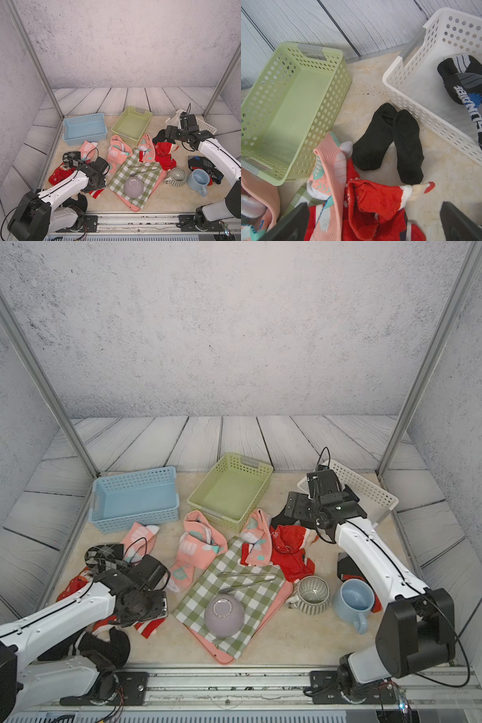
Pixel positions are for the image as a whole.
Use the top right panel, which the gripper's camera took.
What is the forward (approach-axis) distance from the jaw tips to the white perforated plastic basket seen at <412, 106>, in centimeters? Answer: That'd be 18.6 cm.
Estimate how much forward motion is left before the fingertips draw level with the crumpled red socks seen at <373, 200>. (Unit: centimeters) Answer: About 7.9 cm, forward only.
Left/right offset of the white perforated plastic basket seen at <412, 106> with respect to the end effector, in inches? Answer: Estimate: 2.7 in right.
